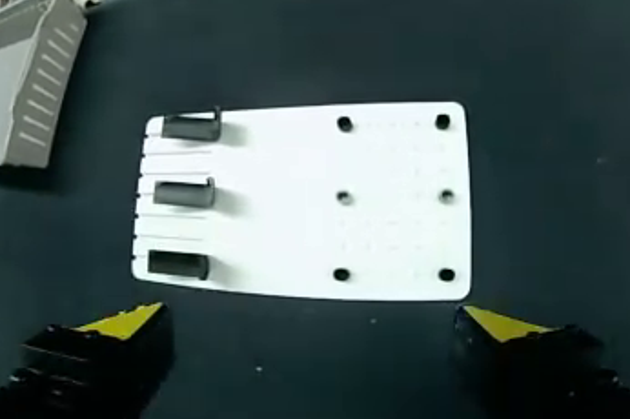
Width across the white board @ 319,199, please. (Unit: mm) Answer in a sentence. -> The breadth of the white board @ 319,199 is about 157 mm.
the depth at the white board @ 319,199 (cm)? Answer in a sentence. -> Measured from the camera, the white board @ 319,199 is 30.9 cm away.
